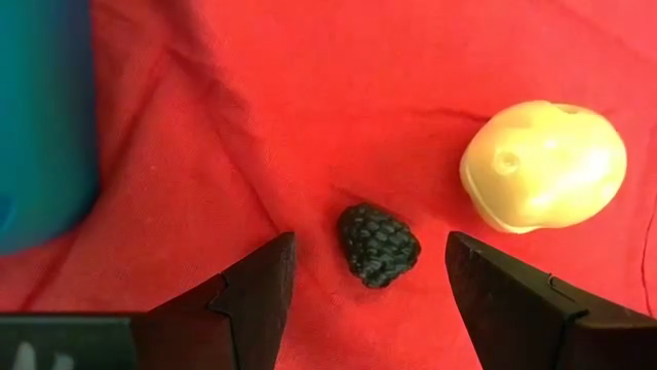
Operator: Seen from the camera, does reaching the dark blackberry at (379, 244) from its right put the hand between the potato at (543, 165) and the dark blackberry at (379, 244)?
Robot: yes
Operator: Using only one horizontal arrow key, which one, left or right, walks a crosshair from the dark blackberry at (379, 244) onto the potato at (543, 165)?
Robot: right
